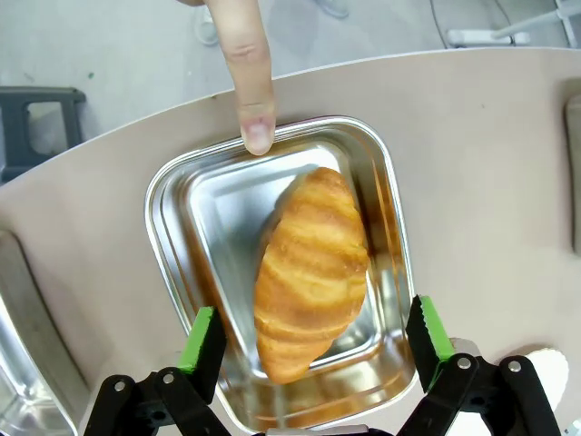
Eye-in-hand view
Let me know whether the bread located at (310,273) is farther from the camera than 0.08 m.
Yes
Tell me how far it is between the container located at (182,236) and the spot at pixel (248,250). Give it in m. No need to be exact. Leave out the unit.
0.05
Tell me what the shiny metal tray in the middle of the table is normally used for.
It is normally used for holding, serving or preparing food.
From the camera's point of view, how much farther is the spot at pixel (247,301) than the container located at (182,236)? Give it in m. No need to be exact. Leave out the unit.
0.03
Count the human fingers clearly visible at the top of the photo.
There is one finger clearly visible.
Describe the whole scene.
A golden-brown croissant sits in a shiny metal tray on a pale table with a curved edge, and a person's finger points down at the tray from above. Black gripper jaws with green pads reach in from the bottom of the photo. Parts of other objects show at the sides, and a light floor is visible beyond the table.
How far does the bread located at (310,273) sit from the spot at pixel (485,132)? Give it in m. No need to be exact. Leave out the unit.
0.18
